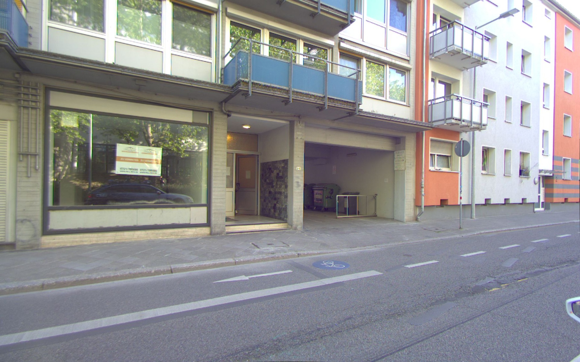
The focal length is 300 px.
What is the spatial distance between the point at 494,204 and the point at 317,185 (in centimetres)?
943

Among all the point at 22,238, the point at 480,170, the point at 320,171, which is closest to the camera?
the point at 22,238

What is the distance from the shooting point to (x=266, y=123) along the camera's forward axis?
10053 mm

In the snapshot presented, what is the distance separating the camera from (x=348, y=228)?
9.68 meters

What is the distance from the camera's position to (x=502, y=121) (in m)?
15.7

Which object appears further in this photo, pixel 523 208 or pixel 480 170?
pixel 523 208

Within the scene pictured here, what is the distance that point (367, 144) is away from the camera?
11.8 m

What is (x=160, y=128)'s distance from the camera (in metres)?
8.84

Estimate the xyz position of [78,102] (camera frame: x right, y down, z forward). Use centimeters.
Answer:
(-483, -176, 673)

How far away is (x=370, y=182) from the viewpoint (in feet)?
45.5

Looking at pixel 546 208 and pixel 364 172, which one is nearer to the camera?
pixel 364 172

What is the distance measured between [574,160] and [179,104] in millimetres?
26147

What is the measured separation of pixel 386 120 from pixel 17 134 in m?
10.1

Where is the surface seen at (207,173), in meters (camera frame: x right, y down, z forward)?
(-2.30, -0.25, 8.12)

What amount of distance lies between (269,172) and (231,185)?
5.16 feet

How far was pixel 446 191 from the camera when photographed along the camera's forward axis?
1335 centimetres

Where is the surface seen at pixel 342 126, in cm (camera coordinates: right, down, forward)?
(182, -196, 1070)

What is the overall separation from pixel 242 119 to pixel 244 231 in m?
3.43

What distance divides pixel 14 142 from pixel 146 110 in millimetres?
2597

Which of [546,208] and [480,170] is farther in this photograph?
[546,208]

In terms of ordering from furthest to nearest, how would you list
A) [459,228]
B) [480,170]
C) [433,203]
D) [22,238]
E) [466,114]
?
[480,170] → [433,203] → [466,114] → [459,228] → [22,238]

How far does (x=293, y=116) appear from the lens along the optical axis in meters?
9.43

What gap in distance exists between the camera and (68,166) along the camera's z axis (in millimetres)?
10775
